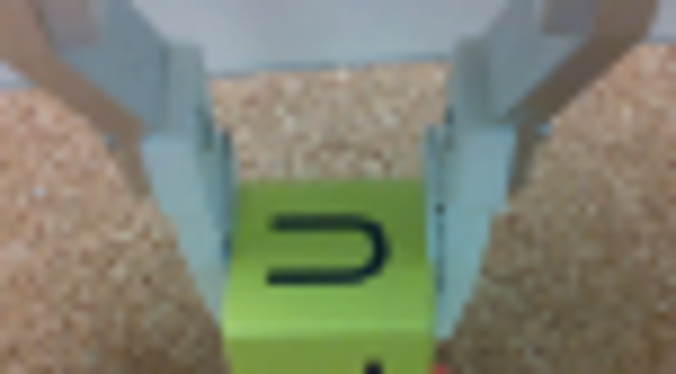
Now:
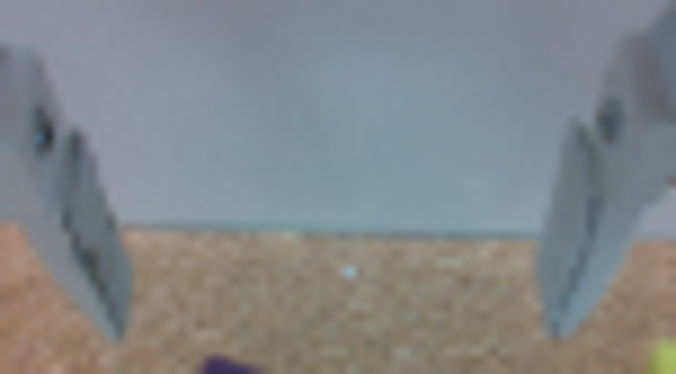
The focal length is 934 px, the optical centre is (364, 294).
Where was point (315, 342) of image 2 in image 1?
out of view
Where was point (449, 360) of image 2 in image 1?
[85, 256]
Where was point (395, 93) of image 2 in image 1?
out of view
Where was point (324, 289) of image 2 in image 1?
out of view
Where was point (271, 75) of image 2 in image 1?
out of view
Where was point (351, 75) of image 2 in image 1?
out of view
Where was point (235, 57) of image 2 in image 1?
out of view
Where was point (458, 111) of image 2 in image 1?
out of view
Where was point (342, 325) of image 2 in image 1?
out of view
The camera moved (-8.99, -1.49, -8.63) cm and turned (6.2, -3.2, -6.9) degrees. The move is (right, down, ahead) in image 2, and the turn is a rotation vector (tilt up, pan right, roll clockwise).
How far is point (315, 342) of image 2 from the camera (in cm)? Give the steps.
In image 1: out of view, so can't triangulate
Depth by eye ≈ 34.2 cm
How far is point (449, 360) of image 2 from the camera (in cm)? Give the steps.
In image 1: (85, 256)
Lens distortion: small
Corrected for the turn = (85, 256) rotated by (-6.2, 3.2, 6.9) degrees = (141, 327)
Shift in x = 141 - 449 = -308 px
Pixels from centre = 141 - 364 = -223 px
Depth = (focal length * move right - pixels from centre * move ahead) / shift = (934 * (-8.99) - (-223) * (-8.63)) / (-308) = (-8396.66 - 1924.49) / (-308) = -10321.15 / (-308) = 33.5 cm
